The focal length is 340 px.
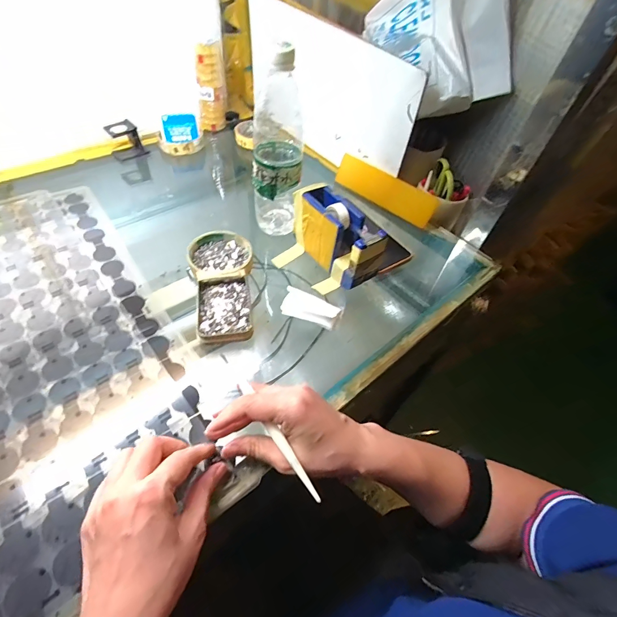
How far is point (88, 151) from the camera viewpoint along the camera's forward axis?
61.1 cm

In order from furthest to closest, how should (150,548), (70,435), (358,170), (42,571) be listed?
(358,170), (70,435), (42,571), (150,548)

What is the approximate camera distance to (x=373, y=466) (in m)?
0.282

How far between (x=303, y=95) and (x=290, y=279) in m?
0.347

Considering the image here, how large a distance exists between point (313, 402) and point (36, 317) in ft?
1.087

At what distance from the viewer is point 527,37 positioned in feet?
1.439

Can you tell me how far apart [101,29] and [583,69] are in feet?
2.459

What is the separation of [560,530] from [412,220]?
0.430 metres

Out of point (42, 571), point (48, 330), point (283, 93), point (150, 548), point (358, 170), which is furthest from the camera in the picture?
point (283, 93)

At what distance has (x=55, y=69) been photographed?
60.1 centimetres

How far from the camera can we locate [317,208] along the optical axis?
0.426m

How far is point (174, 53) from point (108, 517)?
758mm

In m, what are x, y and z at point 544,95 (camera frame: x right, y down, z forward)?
(0.277, -0.250, 0.398)

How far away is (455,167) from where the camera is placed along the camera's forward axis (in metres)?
0.608

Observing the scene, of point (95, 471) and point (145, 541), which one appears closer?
point (145, 541)

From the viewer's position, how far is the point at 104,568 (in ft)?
0.679

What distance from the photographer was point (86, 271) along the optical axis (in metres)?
0.428

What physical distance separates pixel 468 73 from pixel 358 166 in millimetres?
195

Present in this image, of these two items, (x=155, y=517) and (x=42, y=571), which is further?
(x=42, y=571)

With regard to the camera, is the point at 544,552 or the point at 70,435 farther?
the point at 70,435

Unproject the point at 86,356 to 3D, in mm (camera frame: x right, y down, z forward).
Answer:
(-232, 50, 354)

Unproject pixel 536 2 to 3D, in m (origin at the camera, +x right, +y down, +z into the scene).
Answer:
(0.283, -0.379, 0.419)

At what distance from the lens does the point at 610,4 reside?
1.046 ft
